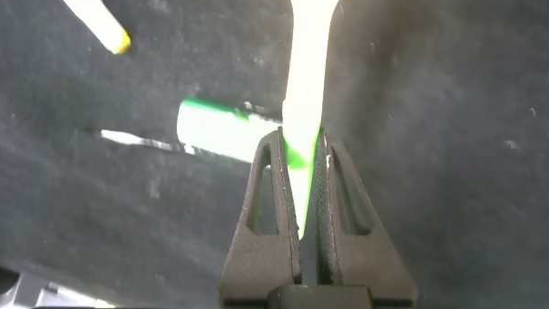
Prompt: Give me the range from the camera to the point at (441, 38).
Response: Approximately 16.0 centimeters

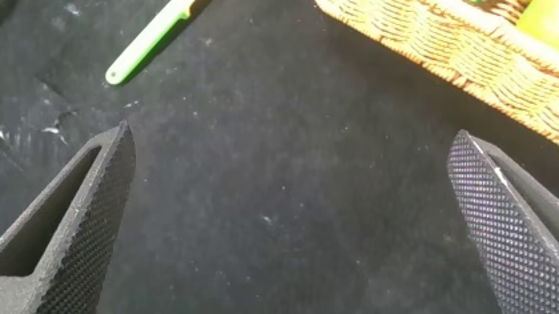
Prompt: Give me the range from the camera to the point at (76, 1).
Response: Approximately 35.3 centimeters

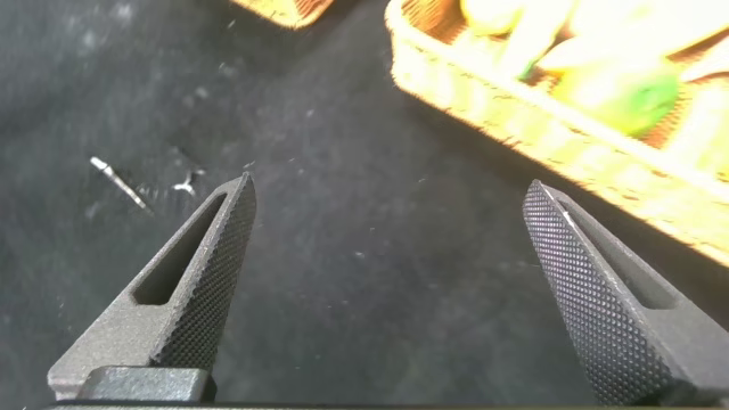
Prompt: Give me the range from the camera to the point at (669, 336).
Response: Approximately 7.1 centimeters

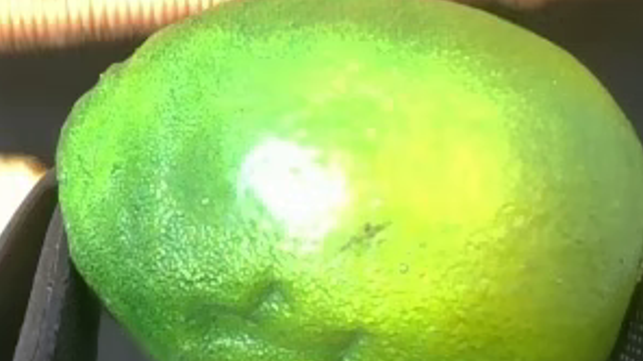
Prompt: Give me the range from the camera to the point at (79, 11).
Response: Approximately 16.9 centimeters

